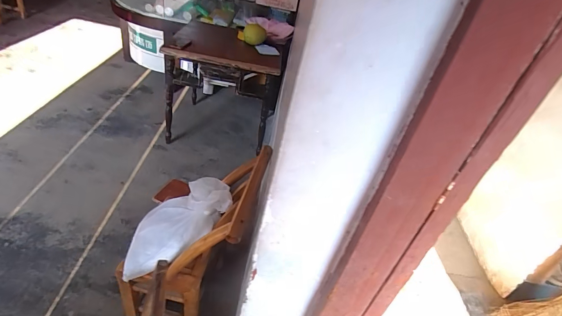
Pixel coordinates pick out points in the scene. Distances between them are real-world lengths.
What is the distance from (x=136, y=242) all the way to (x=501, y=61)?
1061 millimetres

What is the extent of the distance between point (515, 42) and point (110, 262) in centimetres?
158.8

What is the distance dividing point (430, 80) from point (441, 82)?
26 millimetres

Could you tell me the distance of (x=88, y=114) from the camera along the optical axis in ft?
7.213

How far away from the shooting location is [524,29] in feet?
1.190

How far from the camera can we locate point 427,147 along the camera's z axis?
0.451 metres

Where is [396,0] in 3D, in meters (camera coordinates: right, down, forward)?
(0.141, -0.193, 0.391)

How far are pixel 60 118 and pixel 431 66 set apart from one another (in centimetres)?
244.6

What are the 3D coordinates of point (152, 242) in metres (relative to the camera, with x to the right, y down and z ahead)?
(-0.417, 0.275, 1.036)

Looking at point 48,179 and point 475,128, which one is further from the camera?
point 48,179

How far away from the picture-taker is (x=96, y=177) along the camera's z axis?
178.9 centimetres

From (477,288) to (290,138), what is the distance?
1.747 metres

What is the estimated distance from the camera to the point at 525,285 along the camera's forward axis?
5.300 ft

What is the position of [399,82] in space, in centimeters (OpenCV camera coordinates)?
(16.3, -10.4, 43.7)

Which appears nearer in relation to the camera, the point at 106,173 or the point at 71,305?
the point at 71,305

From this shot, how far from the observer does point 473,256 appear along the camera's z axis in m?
1.894

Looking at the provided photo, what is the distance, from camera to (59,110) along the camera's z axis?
2198 mm

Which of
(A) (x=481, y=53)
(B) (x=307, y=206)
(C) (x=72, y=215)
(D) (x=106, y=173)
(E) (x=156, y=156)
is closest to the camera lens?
(A) (x=481, y=53)

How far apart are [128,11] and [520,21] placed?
268.3 cm

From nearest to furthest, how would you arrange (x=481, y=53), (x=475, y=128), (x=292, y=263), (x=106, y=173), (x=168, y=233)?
(x=481, y=53), (x=475, y=128), (x=292, y=263), (x=168, y=233), (x=106, y=173)

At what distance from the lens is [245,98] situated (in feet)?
8.639

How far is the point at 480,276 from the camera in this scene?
1.791 metres

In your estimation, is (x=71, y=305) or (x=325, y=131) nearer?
(x=325, y=131)
